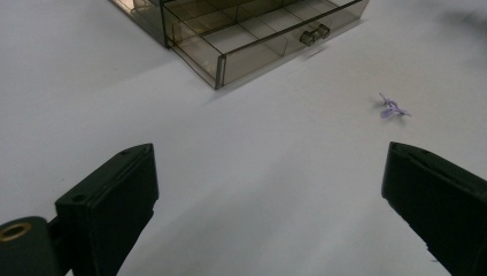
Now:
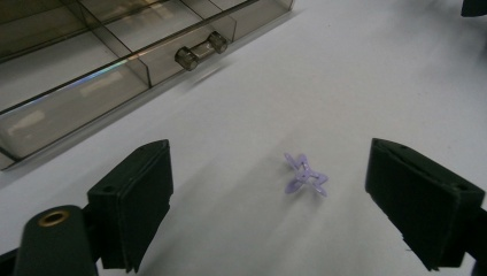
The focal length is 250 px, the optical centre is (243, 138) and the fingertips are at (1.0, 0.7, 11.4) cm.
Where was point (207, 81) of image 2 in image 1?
[315, 56]
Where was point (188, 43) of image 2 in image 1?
[307, 30]
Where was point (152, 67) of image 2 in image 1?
[289, 41]
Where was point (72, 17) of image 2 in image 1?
[225, 17]
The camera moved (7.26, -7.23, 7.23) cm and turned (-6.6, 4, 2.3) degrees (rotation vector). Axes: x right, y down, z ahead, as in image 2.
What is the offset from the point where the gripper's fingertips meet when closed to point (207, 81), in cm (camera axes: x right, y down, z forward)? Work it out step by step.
In image 1: (315, 56)
Lens distortion: small
Without the rotation = (315, 56) rotated by (6.6, -4, -2.3) degrees = (295, 22)
Disparity in x = 295 - 207 = 88 px
Pixels from centre = 295 - 243 = 52 px
Depth = (focal length · move right - pixels from centre · move ahead) / disparity = (250 · 7.26 - 52 · 7.23) / 88 = (1815 - 375.96) / 88 = 1439.04 / 88 = 16.4 cm
Right of the camera = (x - centre x) · depth / focal length = (207 - 243) · 16.4 / 250 = -2.4 cm
Down from the camera = (y - centre y) · depth / focal length = (81 - 138) · 16.4 / 250 = -3.7 cm
Offset = (right, down, depth) - fingertips = (-2.4, -3.7, 16.4) - (1.0, 0.7, 11.4) = (-3.4, -4.4, 5.0) cm
Would the fingertips close on that exact spot? no
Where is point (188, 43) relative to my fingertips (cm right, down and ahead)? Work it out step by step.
In image 1: (307, 30)
Lens distortion: small
Without the rotation = (307, 30) rotated by (6.6, -4, -2.3) degrees = (287, -6)
Disparity in x = 287 - 188 = 99 px
Pixels from centre = 287 - 243 = 44 px
Depth = (focal length · move right - pixels from centre · move ahead) / disparity = (250 · 7.26 - 44 · 7.23) / 99 = (1815 - 318.12) / 99 = 1496.88 / 99 = 15.1 cm
Right of the camera = (x - centre x) · depth / focal length = (188 - 243) · 15.1 / 250 = -3.3 cm
Down from the camera = (y - centre y) · depth / focal length = (43 - 138) · 15.1 / 250 = -5.7 cm
Offset = (right, down, depth) - fingertips = (-3.3, -5.7, 15.1) - (1.0, 0.7, 11.4) = (-4.3, -6.4, 3.7) cm
Would the fingertips close on that exact spot? no
